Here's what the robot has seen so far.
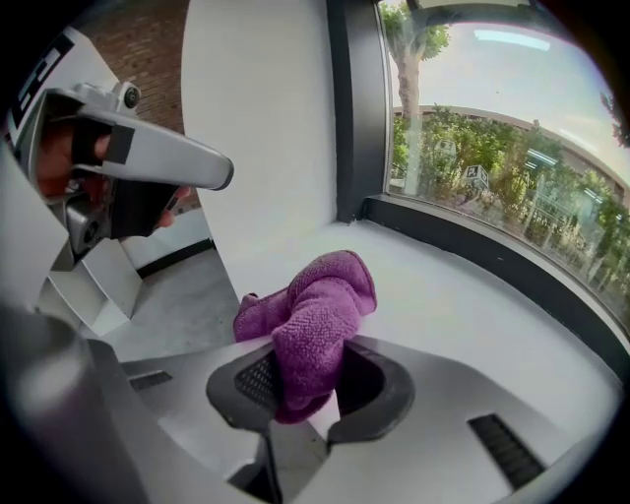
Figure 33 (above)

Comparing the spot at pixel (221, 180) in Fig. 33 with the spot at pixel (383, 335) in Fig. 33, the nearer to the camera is the spot at pixel (221, 180) in Fig. 33.
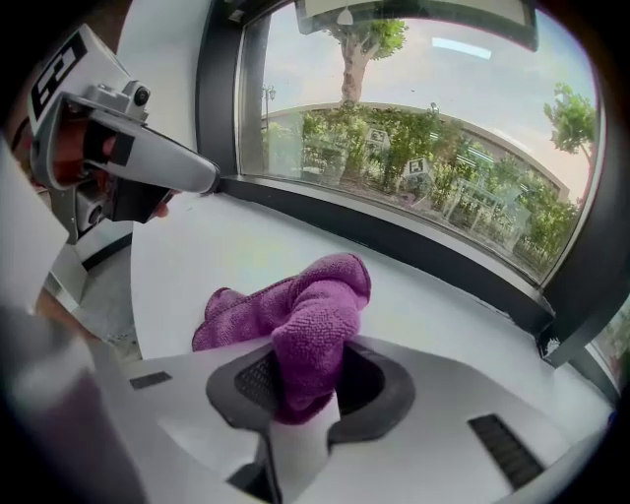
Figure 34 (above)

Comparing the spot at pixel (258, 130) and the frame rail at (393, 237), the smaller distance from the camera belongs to the frame rail at (393, 237).
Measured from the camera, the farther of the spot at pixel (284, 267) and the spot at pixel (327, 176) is the spot at pixel (327, 176).
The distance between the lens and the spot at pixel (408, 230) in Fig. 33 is 0.25 meters.
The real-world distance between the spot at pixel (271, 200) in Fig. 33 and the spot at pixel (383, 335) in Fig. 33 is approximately 0.24 meters.
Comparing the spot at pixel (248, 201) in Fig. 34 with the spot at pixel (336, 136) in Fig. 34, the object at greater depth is the spot at pixel (248, 201) in Fig. 34.
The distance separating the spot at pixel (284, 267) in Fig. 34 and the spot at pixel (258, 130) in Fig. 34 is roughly 0.46 meters.
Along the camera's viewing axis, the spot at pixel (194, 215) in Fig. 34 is 0.30 meters out.
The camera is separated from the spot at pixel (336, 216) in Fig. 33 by 0.33 meters.
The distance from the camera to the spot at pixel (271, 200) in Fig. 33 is 0.22 meters.
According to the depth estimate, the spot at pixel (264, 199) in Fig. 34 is 0.33 meters from the camera.
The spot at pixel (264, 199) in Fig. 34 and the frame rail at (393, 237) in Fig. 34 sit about 0.28 meters from each other.
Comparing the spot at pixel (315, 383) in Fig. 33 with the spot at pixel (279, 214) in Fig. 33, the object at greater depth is the spot at pixel (279, 214) in Fig. 33.
